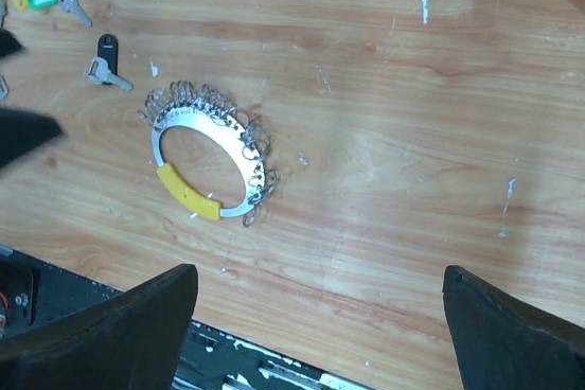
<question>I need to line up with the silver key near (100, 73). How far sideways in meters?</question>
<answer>Left 0.228 metres.</answer>
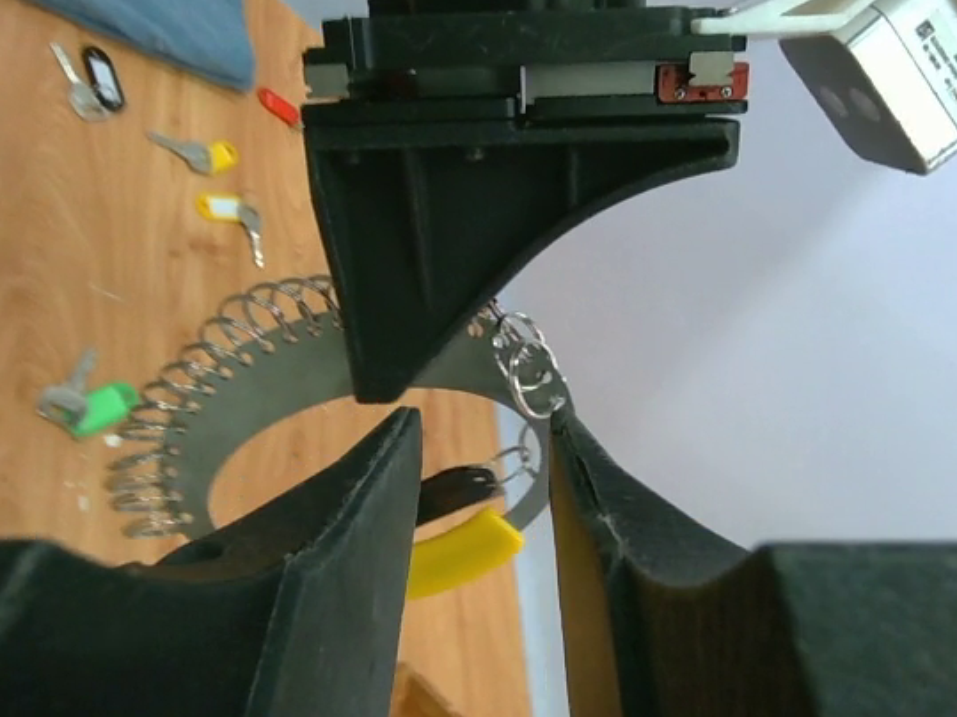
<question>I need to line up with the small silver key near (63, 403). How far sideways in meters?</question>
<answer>Left 0.249 metres.</answer>
